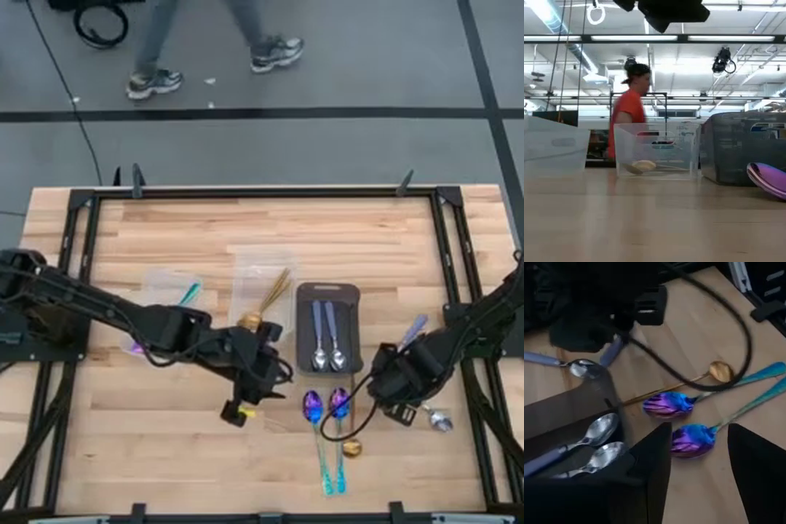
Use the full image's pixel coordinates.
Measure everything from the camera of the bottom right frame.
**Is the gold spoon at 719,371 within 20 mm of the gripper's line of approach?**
No.

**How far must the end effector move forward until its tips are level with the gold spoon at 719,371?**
0.221 m.

